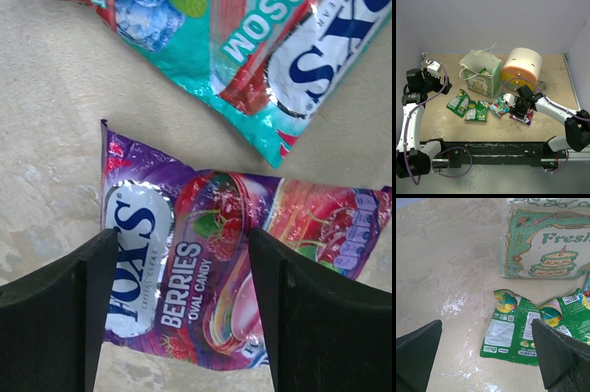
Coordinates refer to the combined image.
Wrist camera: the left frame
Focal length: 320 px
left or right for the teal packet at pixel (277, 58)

Right.

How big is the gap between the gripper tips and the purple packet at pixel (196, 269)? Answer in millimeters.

20 mm.

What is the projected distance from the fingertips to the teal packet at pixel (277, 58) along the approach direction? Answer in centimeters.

3.8 cm.

